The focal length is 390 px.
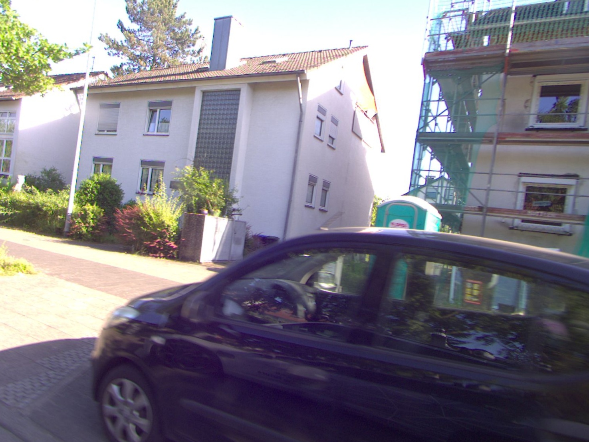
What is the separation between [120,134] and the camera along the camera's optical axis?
19.7 m

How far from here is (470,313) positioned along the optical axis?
2553mm

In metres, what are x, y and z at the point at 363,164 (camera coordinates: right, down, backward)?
(3.80, -3.04, -22.39)

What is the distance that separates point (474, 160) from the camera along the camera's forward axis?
1233 cm

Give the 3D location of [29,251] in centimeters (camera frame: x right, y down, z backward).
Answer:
(-661, 72, -936)

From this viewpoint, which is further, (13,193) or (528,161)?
(13,193)

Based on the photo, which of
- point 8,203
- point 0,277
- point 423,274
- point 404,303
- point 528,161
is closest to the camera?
point 423,274

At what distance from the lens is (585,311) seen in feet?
5.71

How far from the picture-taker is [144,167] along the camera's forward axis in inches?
748

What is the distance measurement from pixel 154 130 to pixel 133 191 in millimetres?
3090

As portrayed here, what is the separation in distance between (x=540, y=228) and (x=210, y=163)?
10.4 m

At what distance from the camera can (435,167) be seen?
11.8 m

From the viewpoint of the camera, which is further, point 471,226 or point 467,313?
point 471,226

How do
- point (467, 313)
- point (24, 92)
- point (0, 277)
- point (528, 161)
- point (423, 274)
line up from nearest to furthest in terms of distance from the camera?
point (423, 274)
point (467, 313)
point (0, 277)
point (24, 92)
point (528, 161)

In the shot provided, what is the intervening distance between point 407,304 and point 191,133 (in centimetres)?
1565

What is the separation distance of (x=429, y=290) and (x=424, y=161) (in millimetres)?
10770

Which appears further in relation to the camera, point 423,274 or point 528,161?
point 528,161

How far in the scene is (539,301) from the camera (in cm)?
159

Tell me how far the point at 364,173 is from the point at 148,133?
11850 mm

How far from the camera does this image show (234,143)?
15953mm

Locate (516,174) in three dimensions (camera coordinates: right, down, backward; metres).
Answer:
(6.39, -1.28, -11.91)

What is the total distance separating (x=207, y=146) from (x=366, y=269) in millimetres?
15895

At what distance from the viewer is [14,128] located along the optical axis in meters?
23.8
